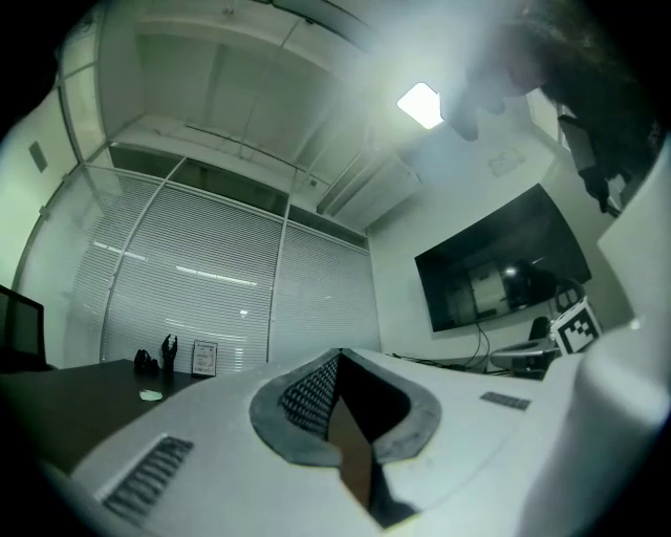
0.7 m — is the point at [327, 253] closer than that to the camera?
no

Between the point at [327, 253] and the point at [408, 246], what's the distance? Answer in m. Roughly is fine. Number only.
1.0

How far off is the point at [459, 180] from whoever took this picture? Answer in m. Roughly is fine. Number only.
1.5

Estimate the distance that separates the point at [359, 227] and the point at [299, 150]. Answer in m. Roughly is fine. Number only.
1.4

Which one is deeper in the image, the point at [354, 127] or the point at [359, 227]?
point at [359, 227]

